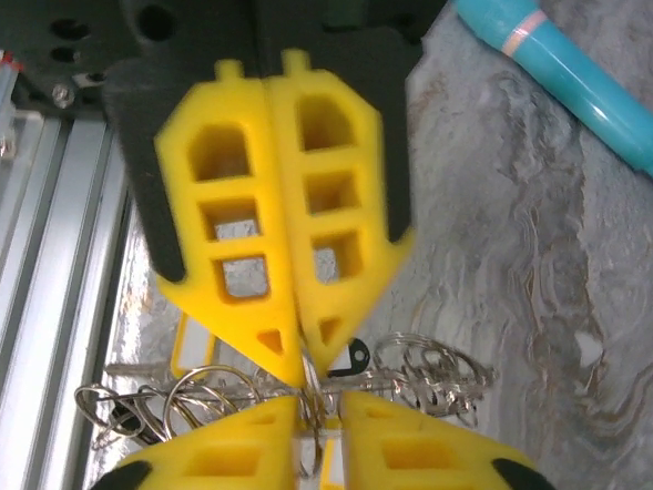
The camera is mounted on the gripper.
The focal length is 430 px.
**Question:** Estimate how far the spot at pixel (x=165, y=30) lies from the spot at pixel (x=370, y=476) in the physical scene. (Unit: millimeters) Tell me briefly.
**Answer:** Estimated: 79 mm.

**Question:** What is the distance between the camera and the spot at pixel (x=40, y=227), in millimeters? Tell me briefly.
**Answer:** Its depth is about 265 mm.

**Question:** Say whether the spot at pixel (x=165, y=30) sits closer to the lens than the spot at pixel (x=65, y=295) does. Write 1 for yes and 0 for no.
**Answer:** 1

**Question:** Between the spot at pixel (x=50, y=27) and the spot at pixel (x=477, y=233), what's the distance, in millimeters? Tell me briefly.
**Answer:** Best guess: 270 mm.

